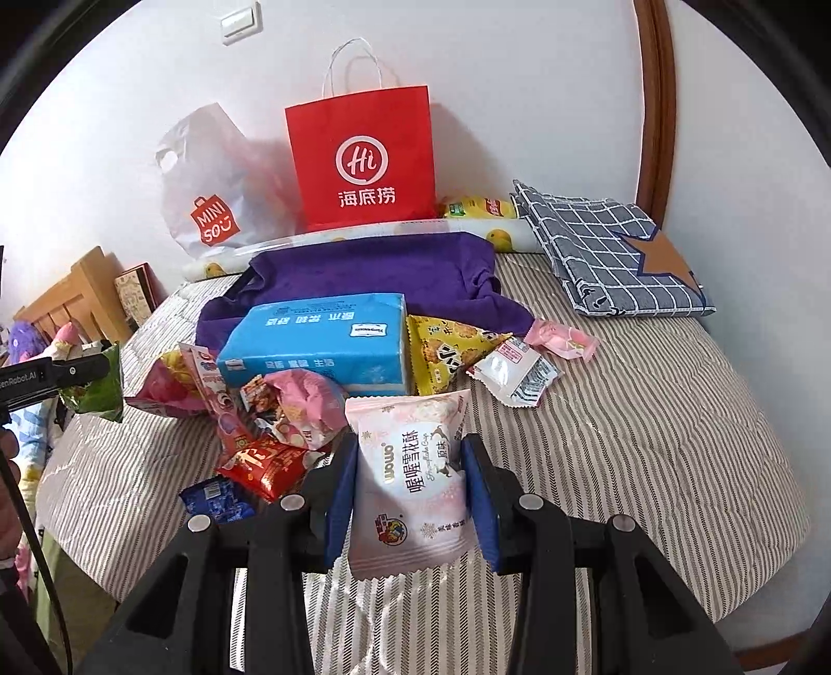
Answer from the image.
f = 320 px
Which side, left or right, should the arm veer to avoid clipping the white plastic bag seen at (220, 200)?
right
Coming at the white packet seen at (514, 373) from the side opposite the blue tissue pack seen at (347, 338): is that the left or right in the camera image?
right
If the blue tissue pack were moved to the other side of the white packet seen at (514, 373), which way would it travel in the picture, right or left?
right
